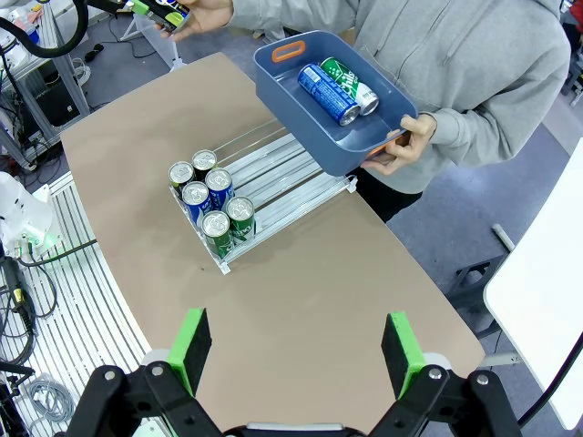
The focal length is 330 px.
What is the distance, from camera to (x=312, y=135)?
531 millimetres

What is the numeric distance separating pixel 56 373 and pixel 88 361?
118 millimetres

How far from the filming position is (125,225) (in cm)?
71.2

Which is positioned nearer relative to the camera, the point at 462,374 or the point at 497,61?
the point at 497,61

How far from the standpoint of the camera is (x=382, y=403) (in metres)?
0.599

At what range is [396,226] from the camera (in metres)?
1.787

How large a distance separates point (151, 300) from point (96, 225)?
247 mm

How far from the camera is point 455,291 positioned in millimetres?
1517

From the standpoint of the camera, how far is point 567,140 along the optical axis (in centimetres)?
234.0

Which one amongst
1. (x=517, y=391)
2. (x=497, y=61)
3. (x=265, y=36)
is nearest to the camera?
(x=497, y=61)

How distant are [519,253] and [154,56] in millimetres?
2623

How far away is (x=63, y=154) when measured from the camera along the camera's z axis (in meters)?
1.749

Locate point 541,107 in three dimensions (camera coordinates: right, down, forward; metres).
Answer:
(0.471, -0.223, 0.454)

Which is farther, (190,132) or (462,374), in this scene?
(190,132)

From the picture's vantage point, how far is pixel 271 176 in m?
0.787

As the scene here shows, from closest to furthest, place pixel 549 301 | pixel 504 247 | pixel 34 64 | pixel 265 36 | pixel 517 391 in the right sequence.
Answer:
pixel 549 301, pixel 34 64, pixel 517 391, pixel 504 247, pixel 265 36

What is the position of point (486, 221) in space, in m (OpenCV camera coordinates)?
(1.269, -0.034, 1.852)

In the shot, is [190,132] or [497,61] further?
[190,132]

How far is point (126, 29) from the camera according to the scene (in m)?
2.333

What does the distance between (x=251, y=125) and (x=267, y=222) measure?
0.962 feet

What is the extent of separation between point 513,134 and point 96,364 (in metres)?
1.102

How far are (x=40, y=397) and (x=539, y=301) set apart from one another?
141.3cm

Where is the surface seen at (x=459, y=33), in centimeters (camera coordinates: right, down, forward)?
(30.1, -34.5, 45.5)
